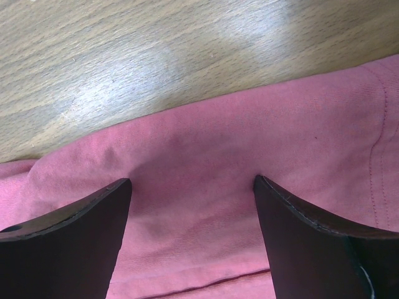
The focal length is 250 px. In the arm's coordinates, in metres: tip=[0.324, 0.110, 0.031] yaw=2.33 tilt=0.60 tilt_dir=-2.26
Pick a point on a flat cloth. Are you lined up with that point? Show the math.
Flat cloth: at (194, 212)
Spot straight below the gripper: (191, 183)
Error right in the image ≈ 0.001 m
Error up in the image ≈ -0.020 m
Image right, in the arm's axes = (cos(yaw), sin(yaw)) = (cos(2.33), sin(2.33)) = (-0.688, 0.725)
Image up, in the arm's axes = (-sin(yaw), cos(yaw)) = (-0.725, -0.688)
Move = error right × image right + error up × image up = 0.001 × (-0.688, 0.725) + (-0.020) × (-0.725, -0.688) = (0.014, 0.014) m
Goal = tip + move = (0.324, 0.110) + (0.014, 0.014) = (0.338, 0.124) m
Length of the move = √(0.014² + 0.014²) = 0.01980 m
Lined up (within 0.02 m)? 0.01980 < 0.02, so yes
